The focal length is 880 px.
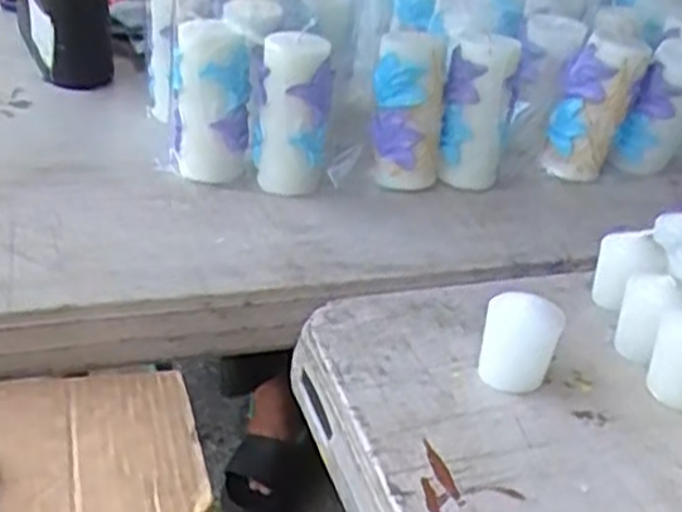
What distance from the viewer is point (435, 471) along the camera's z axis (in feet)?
1.361

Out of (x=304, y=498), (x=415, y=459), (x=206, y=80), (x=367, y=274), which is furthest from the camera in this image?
(x=304, y=498)

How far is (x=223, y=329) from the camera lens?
21.40 inches

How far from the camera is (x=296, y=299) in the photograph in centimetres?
54.5

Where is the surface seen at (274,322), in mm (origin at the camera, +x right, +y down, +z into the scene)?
(-42, 42, 551)

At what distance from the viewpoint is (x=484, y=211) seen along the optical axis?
63.4cm

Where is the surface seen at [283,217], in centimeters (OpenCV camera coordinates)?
(-4.0, -2.7, 61.1)

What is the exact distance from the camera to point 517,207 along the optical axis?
64.2 centimetres

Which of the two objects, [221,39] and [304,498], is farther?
[304,498]

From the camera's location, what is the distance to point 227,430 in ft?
4.815

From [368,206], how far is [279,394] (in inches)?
28.64

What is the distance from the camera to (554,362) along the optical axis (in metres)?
0.490

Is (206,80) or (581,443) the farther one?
(206,80)

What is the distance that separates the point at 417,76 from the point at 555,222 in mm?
146

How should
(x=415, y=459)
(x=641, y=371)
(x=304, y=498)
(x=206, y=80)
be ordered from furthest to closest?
(x=304, y=498) → (x=206, y=80) → (x=641, y=371) → (x=415, y=459)

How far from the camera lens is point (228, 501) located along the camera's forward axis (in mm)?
1310

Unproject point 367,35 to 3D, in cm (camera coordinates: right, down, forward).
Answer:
(1.9, -15.7, 63.0)

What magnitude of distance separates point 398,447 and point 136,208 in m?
0.278

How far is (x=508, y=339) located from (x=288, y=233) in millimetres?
183

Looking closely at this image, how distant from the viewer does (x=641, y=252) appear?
1.739ft

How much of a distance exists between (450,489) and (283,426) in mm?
1006

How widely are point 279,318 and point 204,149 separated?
0.563 feet

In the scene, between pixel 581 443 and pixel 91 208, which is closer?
pixel 581 443
